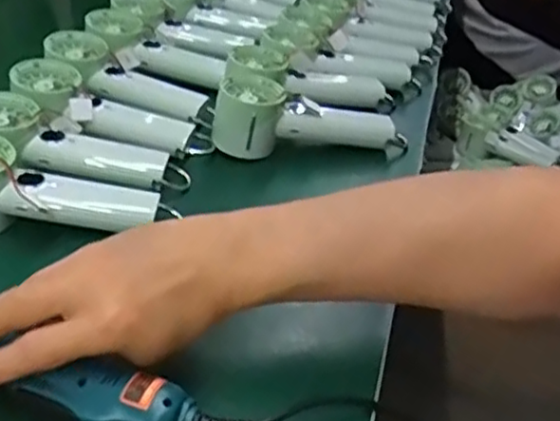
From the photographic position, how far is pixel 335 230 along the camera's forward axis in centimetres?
39.9

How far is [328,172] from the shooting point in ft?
2.206

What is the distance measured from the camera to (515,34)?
5.101ft

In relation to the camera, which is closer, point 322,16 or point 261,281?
point 261,281

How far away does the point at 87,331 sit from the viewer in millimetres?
360

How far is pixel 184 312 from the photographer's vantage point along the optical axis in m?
0.381

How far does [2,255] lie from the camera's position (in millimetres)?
537

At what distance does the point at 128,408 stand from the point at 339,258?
14.7 centimetres

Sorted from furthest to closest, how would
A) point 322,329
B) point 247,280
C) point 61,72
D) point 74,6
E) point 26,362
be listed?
point 74,6, point 61,72, point 322,329, point 247,280, point 26,362

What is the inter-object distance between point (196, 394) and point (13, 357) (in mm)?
161

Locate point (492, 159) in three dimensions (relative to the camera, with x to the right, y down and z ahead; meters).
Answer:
(0.398, -0.096, 1.257)

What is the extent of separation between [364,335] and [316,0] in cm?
52.9

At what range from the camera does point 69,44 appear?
0.706 metres

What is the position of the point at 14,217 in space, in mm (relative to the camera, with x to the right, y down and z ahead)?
(-207, 5, 523)

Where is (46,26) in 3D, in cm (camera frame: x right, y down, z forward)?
(-57.1, -45.2, 164.5)

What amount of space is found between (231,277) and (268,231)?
0.034m

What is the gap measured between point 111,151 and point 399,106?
334 millimetres

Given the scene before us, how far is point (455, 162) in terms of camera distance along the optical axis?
1264mm

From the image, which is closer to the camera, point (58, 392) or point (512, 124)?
point (58, 392)

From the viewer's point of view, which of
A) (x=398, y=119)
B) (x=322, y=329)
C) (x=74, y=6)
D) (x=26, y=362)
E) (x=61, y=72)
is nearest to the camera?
(x=26, y=362)

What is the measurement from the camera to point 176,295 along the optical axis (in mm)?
377

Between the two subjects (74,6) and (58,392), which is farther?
(74,6)

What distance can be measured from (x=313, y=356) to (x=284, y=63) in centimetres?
34.1
